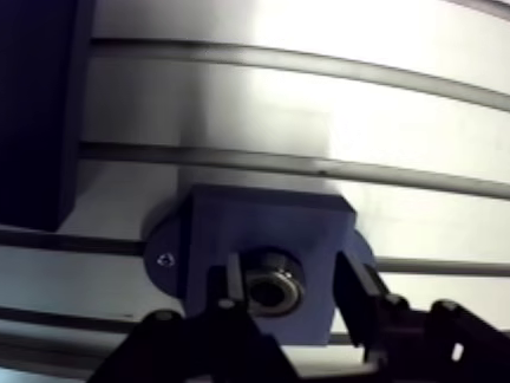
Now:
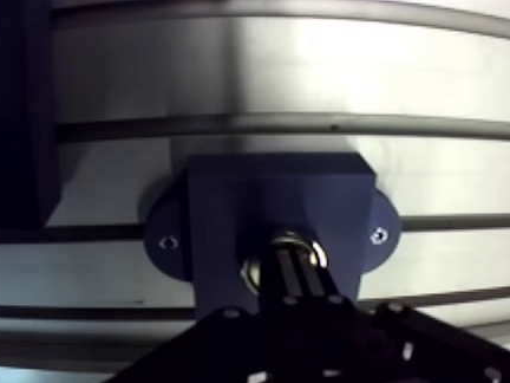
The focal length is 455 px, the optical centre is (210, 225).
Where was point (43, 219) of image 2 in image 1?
[58, 221]
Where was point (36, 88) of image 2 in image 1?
[70, 103]
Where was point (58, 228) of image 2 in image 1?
[65, 237]
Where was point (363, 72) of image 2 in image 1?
[352, 125]
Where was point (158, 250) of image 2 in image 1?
[156, 266]
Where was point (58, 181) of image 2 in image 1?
[73, 192]
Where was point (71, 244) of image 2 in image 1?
[74, 253]
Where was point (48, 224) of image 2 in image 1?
[60, 229]
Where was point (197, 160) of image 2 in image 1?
[201, 187]
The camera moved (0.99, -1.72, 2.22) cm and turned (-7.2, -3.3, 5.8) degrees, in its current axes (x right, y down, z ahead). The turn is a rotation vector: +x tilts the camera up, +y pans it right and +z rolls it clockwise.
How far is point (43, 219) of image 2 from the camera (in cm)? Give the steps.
Same point in image 1: (58, 221)
Lens distortion: too large to triangulate
Depth by eye ~ 17.5 cm
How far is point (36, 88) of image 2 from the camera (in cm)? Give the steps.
Same point in image 1: (70, 103)
Lens distortion: too large to triangulate
Depth by eye ~ 15.5 cm
